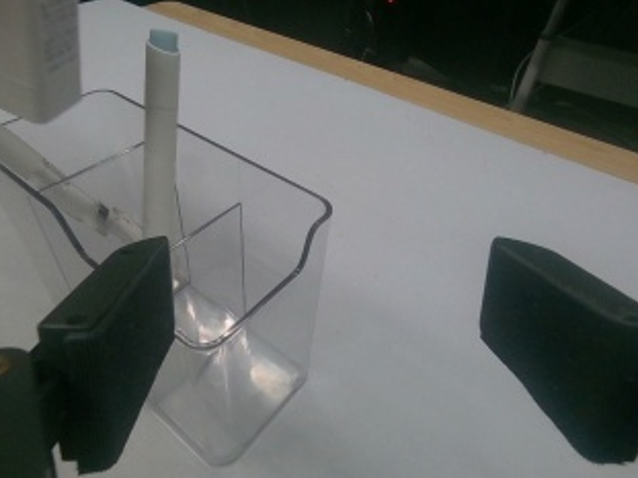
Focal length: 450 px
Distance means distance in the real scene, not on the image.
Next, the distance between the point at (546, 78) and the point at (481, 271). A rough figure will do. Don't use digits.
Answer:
Sixty-three inches.
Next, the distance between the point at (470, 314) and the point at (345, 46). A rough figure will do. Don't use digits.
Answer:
Sixty-six inches.
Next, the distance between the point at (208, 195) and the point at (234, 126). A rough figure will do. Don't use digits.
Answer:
Eight inches.
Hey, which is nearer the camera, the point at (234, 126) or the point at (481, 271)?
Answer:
The point at (481, 271).
